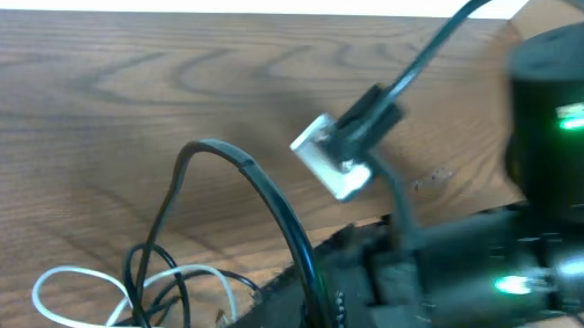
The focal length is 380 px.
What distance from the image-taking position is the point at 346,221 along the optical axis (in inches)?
17.13

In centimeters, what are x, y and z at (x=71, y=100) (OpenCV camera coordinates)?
(-21.5, -6.2, 38.9)

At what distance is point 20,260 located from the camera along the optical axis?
310 mm

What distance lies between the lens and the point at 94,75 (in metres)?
0.411

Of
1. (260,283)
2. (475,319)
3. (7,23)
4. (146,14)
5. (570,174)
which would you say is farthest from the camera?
(146,14)

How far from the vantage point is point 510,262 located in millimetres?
150

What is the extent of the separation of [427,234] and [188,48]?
0.392m

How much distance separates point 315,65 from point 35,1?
324mm

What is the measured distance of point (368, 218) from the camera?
447 millimetres

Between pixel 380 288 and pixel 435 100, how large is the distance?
0.527 m

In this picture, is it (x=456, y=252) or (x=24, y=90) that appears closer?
(x=456, y=252)

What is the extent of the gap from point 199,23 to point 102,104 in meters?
0.172

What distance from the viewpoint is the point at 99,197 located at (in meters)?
0.353

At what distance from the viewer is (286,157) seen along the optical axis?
17.64 inches

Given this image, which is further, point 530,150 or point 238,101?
point 238,101

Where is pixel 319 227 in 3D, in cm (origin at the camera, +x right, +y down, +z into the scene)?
(3.2, 7.1, 41.8)

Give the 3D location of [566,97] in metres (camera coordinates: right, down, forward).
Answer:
(0.086, -0.021, 0.111)

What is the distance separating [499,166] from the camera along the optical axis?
1.937 feet

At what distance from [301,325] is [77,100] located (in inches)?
15.51

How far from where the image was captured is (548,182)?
12.8 cm

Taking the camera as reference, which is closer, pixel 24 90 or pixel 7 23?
pixel 24 90

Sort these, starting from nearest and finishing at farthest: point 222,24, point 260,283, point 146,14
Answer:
point 260,283 < point 146,14 < point 222,24

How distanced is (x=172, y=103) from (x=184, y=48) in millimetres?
85
